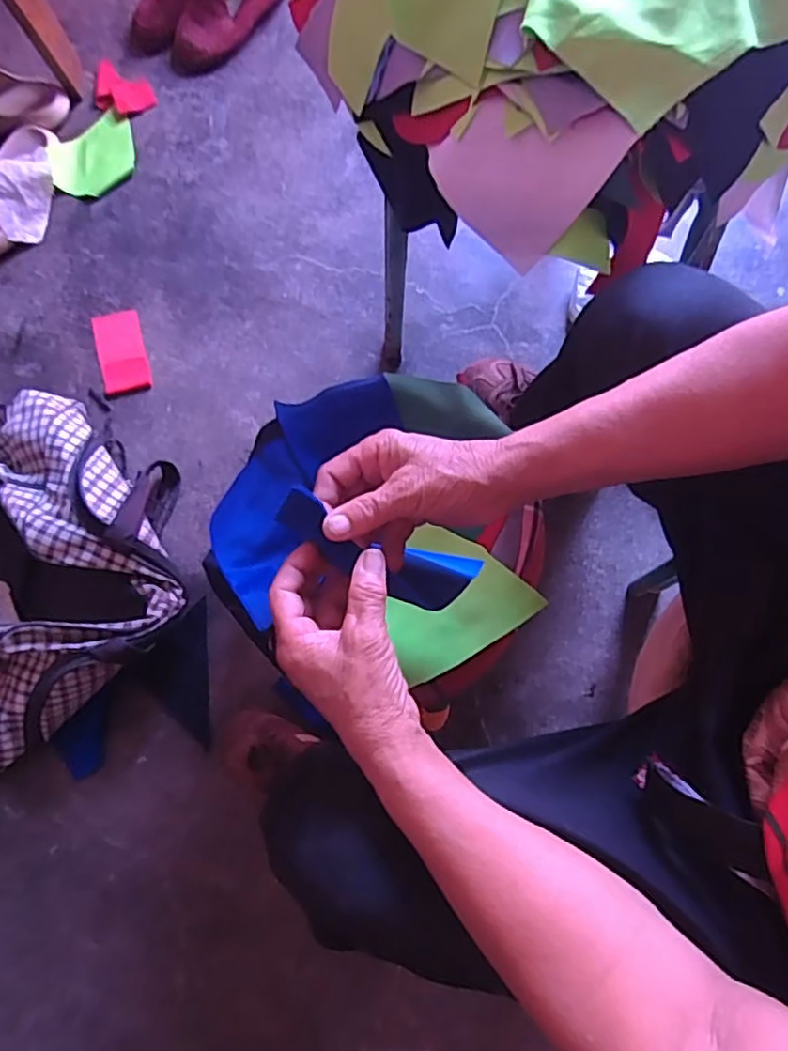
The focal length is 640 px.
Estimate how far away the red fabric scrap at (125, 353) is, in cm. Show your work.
Edges: (112, 312), (131, 393)
Real span ~ 11.4 cm
Span in pixels = sqrt((131 - 112)**2 + (393 - 312)**2) = 83 px
Distance from the camera = focal length * real span / span in pixels = 640 * 11.4 / 83 = 87.9 cm
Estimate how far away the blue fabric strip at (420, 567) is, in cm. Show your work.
Edges: (277, 514), (463, 589)
Real span ~ 13.1 cm
Span in pixels = sqrt((463 - 277)**2 + (589 - 514)**2) = 201 px
Distance from the camera = focal length * real span / span in pixels = 640 * 13.1 / 201 = 41.7 cm
